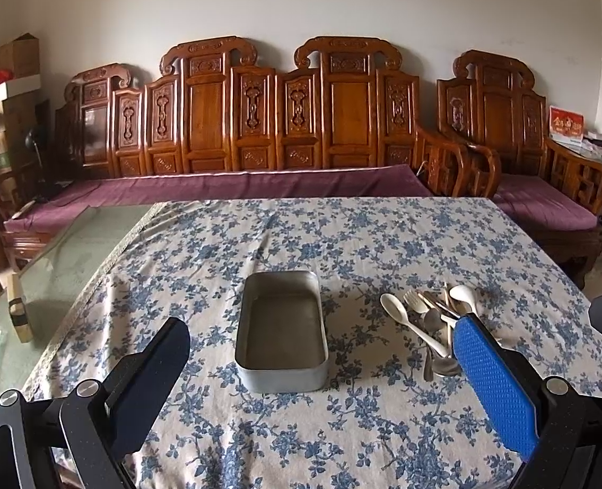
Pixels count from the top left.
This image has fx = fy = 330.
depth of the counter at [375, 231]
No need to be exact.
77 centimeters
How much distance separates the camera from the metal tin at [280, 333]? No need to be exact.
51 centimeters
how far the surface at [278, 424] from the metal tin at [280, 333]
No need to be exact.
16 centimeters
